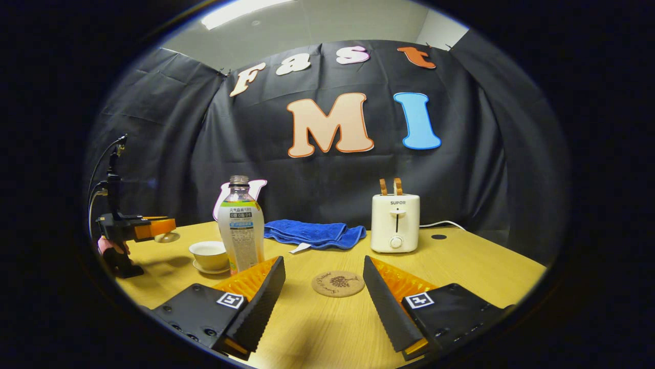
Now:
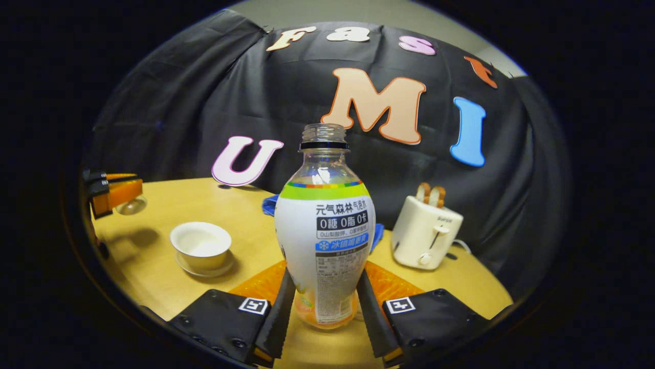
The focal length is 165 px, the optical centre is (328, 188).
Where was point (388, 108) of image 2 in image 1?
[338, 126]
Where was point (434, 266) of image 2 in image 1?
[411, 248]
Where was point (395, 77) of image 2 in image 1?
[338, 96]
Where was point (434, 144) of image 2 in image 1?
[388, 143]
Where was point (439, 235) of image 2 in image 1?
[400, 217]
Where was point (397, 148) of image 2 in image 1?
[357, 158]
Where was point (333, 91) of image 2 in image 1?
[292, 125]
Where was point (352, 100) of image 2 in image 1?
[308, 129]
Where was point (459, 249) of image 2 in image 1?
[449, 229]
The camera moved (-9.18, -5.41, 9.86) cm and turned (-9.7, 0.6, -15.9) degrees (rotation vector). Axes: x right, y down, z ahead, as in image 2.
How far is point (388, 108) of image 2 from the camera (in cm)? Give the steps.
In image 1: (338, 126)
Lens distortion: too large to triangulate
Depth by eye: about 54.8 cm
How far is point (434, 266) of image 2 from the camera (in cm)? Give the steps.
In image 1: (411, 248)
Lens distortion: too large to triangulate
Depth by eye: about 29.8 cm
